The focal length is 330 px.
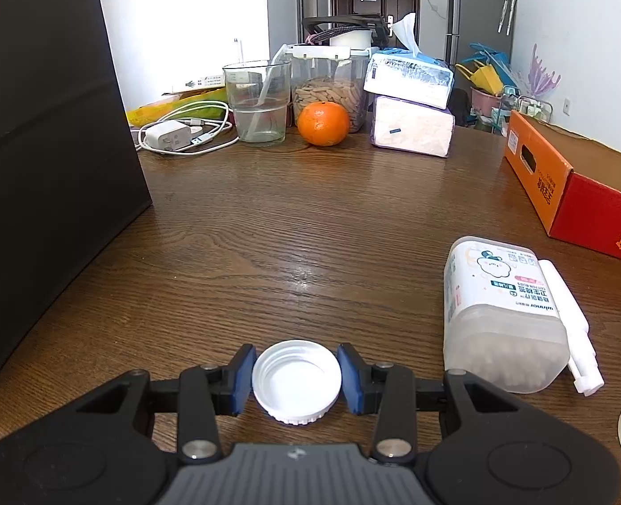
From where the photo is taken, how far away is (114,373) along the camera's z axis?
0.507 feet

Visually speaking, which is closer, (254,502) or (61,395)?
(254,502)

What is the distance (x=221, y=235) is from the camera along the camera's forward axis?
0.835 ft

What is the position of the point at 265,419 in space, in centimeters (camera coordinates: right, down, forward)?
(-2.0, 7.6, 13.7)

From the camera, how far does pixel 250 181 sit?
0.328 metres

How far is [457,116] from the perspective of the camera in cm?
138.6

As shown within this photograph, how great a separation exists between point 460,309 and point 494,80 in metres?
2.595

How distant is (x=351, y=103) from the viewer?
1.359 feet

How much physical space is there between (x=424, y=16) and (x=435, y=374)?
183.50 inches

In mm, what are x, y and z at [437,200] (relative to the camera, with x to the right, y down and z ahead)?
(121, -50, 299)

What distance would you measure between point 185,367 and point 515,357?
0.168m

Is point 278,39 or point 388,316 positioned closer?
point 388,316

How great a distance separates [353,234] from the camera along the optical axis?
0.836 feet

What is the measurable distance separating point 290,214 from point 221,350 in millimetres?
140

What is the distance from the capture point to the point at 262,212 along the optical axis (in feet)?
0.917

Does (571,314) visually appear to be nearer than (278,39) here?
Yes

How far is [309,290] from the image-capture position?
20.8cm

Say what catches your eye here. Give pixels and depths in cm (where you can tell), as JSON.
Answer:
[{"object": "wooden table", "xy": [300, 223], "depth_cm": 26.6}, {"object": "charger", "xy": [166, 136], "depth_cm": 38.7}, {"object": "white screw cap", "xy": [296, 381], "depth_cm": 13.9}, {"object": "black box", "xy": [33, 174], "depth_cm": 16.6}, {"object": "glass", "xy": [258, 103]}]
